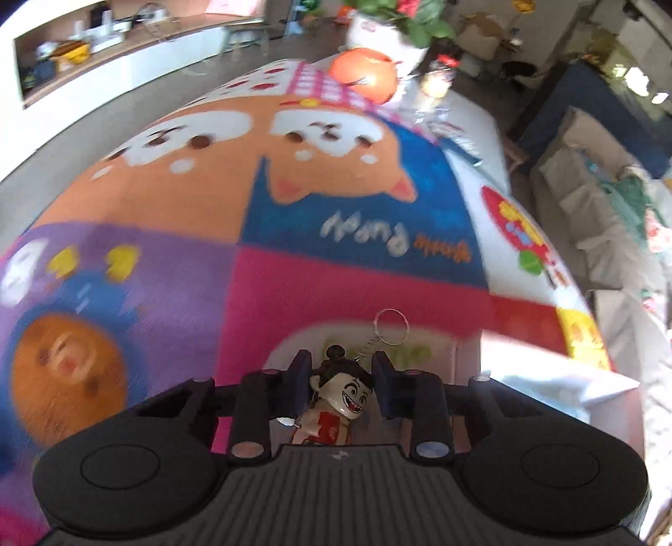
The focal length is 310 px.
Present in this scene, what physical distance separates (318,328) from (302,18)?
2.998 meters

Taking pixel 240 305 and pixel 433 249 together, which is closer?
pixel 240 305

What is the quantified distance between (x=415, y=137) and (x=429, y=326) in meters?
0.213

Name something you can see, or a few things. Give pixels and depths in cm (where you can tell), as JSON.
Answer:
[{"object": "cartoon figure keychain", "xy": [338, 399], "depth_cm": 13.2}, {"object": "metal ring", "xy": [393, 328]}, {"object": "white block", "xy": [559, 391], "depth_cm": 15.1}, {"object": "colourful cartoon mat", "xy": [336, 210], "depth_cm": 21.5}]

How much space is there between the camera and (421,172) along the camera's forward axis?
10.64 inches

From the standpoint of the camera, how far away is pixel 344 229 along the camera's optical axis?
0.210 m

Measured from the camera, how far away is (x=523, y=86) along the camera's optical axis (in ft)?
8.379

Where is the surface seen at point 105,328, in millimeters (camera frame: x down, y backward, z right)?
(24, -132, -126)

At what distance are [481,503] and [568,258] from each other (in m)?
1.227

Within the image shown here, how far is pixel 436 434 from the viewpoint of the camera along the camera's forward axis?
0.061 meters

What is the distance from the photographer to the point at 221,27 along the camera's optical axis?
4.255ft

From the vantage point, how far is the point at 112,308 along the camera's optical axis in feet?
0.452

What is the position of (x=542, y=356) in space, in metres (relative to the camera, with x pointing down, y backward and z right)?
(0.040, -0.143, 0.111)

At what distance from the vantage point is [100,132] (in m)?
0.904

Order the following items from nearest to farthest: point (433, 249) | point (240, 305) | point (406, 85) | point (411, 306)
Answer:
point (240, 305) → point (411, 306) → point (433, 249) → point (406, 85)

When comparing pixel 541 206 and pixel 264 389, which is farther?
pixel 541 206

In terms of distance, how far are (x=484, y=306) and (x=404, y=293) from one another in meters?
0.070

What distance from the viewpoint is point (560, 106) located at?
4.137ft
